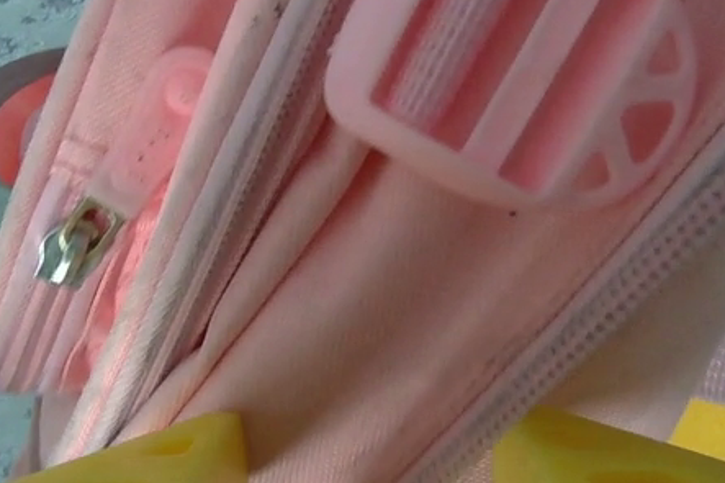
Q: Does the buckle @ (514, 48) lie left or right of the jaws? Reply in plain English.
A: The lateral correction needed for the buckle @ (514, 48) is to the right.
